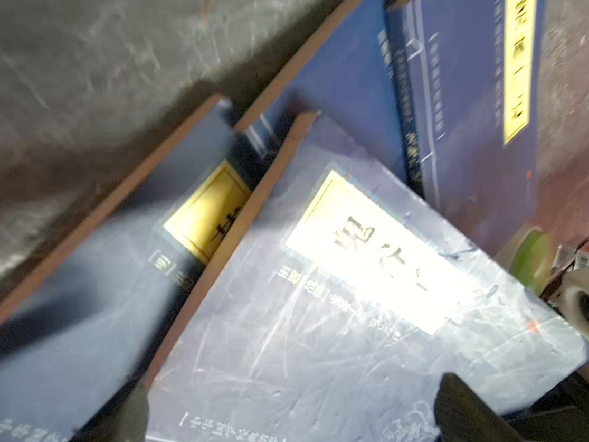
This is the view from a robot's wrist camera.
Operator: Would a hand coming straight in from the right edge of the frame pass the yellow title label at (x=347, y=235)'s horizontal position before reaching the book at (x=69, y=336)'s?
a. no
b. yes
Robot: b
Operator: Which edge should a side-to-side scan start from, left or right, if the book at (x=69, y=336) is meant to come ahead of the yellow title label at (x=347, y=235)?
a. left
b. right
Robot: a
